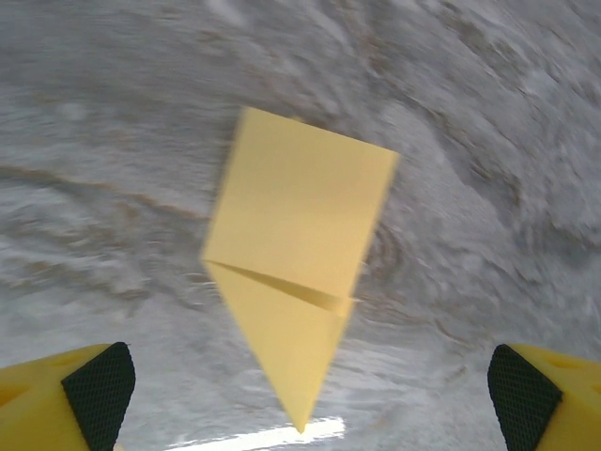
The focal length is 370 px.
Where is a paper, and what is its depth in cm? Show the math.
Pixel: (303, 193)
Edges: (205, 247), (351, 292)
Size in pixels = √((351 - 205)² + (292 - 247)²) = 153 px
Real size ≈ 9.6 cm
Depth = focal length · real size / size in pixels = 370 · 9.6 / 153 = 23.2 cm
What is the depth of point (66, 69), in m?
0.20
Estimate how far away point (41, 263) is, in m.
0.19
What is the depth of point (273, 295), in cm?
23.1
